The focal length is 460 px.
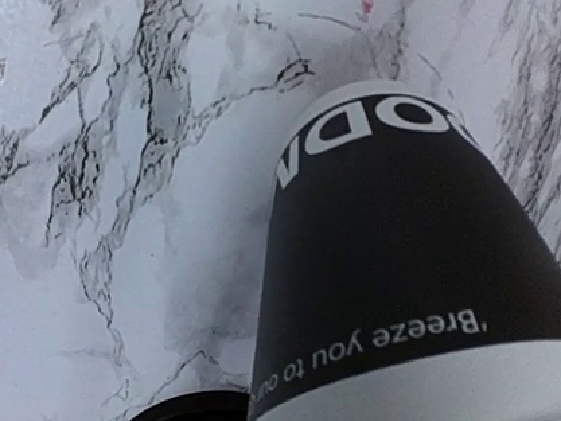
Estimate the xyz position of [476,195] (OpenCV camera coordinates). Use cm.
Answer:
(4.1, -0.3, 9.0)

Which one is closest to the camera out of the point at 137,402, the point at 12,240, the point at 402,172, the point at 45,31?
the point at 402,172

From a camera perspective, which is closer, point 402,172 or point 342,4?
point 402,172

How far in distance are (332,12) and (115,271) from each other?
116 millimetres

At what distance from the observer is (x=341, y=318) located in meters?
0.075

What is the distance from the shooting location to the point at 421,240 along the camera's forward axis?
8.1cm

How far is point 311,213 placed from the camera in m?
0.101

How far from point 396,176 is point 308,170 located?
0.085 ft

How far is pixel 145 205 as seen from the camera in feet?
0.492

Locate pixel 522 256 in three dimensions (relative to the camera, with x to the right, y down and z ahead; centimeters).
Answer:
(4.5, 0.8, 7.8)

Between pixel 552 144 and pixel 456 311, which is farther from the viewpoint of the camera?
pixel 552 144

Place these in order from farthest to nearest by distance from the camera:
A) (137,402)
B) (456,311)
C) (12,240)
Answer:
(137,402), (12,240), (456,311)

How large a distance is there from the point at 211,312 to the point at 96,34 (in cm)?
11.0

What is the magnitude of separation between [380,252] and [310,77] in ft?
0.280

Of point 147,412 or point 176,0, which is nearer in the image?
point 176,0

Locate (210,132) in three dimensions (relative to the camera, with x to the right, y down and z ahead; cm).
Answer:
(-2.2, -2.5, 14.7)

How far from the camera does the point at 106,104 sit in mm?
133

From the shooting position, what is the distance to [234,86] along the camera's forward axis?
14.3cm

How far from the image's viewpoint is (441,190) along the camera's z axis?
0.297 ft

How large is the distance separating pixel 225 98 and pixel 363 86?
4.4 centimetres

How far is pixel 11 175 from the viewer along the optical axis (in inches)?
5.16

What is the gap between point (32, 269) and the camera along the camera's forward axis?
0.146 metres

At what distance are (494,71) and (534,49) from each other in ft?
0.087
